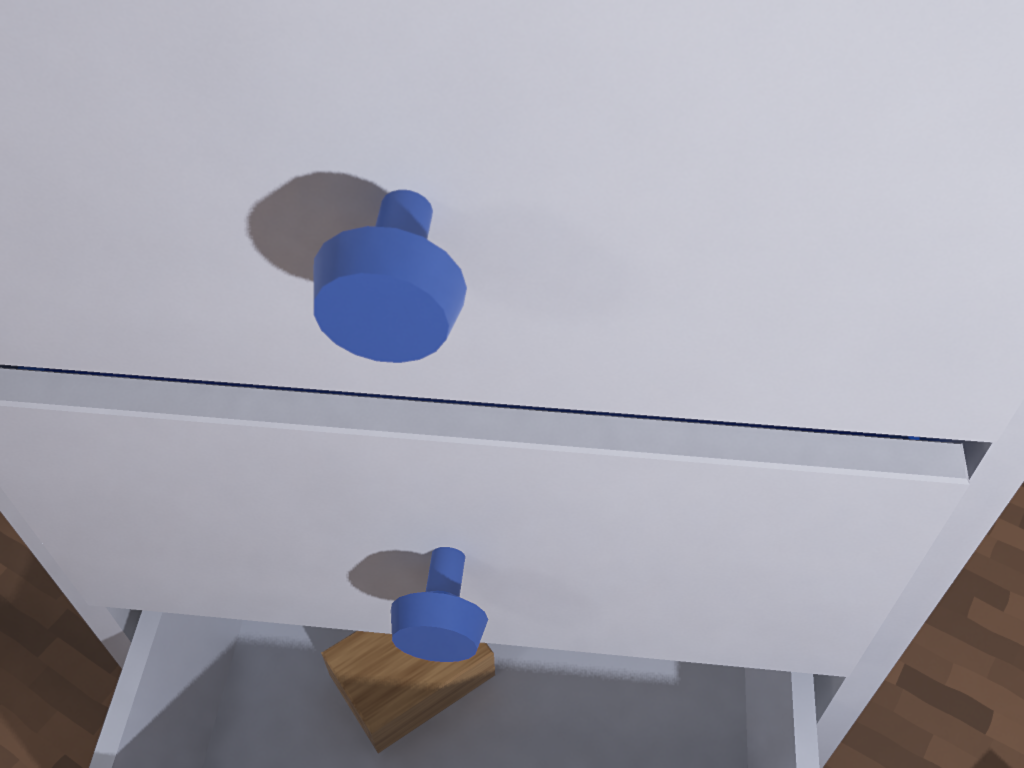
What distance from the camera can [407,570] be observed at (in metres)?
0.324

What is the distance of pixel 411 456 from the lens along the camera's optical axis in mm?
272

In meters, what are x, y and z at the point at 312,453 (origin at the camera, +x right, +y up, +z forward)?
(-0.052, -0.018, 0.276)

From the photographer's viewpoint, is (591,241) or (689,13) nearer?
(689,13)

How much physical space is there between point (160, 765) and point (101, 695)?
10.4cm

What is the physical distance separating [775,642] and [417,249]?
21.3 cm

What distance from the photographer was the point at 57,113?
19.3cm

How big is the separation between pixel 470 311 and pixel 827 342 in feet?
0.245

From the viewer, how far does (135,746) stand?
0.396m

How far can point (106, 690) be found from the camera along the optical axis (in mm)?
511

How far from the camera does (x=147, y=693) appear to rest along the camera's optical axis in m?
0.404

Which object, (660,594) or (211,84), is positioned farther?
(660,594)

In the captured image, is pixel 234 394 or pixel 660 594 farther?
pixel 660 594

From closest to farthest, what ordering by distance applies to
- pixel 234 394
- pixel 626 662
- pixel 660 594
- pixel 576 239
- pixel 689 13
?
pixel 689 13 < pixel 576 239 < pixel 234 394 < pixel 660 594 < pixel 626 662

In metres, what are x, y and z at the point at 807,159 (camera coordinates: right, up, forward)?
(0.051, 0.039, 0.184)

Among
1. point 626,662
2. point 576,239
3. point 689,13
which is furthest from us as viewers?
point 626,662

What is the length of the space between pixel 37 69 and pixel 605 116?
0.325 feet

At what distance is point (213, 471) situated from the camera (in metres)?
0.289

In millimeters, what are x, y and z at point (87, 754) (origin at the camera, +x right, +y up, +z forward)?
(-196, -171, 492)

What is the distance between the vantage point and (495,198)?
198mm

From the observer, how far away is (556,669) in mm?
498

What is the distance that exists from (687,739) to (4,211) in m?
0.374

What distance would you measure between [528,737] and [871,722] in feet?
0.530
